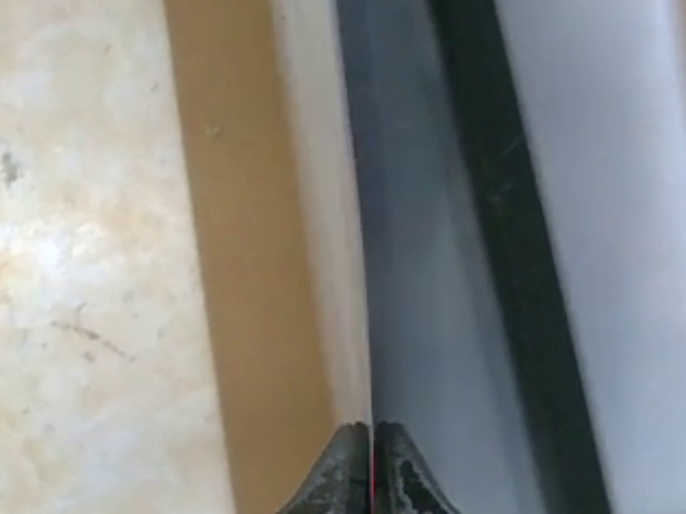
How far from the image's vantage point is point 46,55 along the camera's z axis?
35.7 centimetres

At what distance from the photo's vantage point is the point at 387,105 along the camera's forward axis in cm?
37.2

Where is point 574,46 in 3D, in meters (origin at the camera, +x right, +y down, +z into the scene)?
(0.095, -0.086, 0.385)

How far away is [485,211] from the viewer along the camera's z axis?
0.362m

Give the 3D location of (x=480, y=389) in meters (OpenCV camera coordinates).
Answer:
(0.055, 0.053, 0.371)

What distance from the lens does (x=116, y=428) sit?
0.351 meters

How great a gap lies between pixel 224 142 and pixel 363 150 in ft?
0.175

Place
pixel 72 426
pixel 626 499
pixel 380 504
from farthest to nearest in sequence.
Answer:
pixel 626 499 > pixel 72 426 > pixel 380 504

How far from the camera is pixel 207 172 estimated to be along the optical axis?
35.9cm

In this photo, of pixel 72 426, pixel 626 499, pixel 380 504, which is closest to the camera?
pixel 380 504

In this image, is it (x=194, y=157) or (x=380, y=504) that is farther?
(x=194, y=157)

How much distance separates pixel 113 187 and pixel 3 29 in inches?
2.73

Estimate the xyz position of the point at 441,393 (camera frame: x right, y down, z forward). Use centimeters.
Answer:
(3.9, 5.4, 36.8)

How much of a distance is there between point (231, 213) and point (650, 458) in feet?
0.651

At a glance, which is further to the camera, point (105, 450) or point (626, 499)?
point (626, 499)

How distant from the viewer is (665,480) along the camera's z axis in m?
0.382

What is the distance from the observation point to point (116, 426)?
1.153ft

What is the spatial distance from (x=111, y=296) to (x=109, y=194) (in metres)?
0.038

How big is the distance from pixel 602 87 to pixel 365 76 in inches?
3.91

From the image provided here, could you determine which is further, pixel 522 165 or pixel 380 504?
pixel 522 165

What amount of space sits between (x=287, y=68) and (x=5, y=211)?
11.7 centimetres

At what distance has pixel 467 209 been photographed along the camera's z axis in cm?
37.4

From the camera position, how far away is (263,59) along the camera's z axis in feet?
1.199
